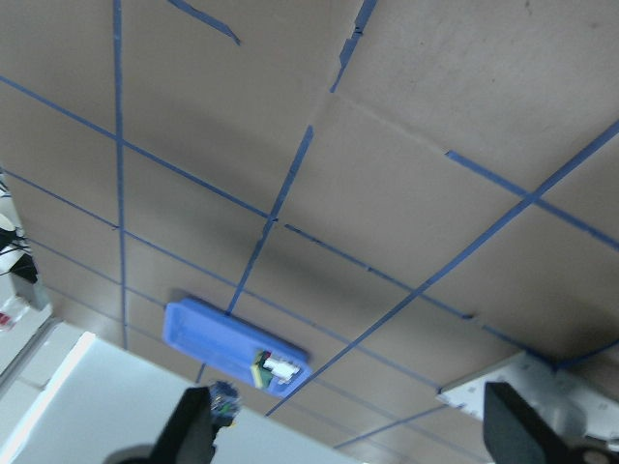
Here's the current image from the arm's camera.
| the spot at (31, 202) depth estimate | 85.9 cm. |
| the spot at (214, 342) depth beyond the spot at (487, 197) | 58.3 cm. |
| the spot at (462, 365) camera distance | 77.6 cm. |
| depth to the spot at (291, 319) | 85.8 cm. |
| closer one (the spot at (550, 288), the spot at (401, 431)) | The spot at (550, 288). |
| the spot at (462, 365) ↔ the spot at (291, 319) distance | 31.6 cm. |
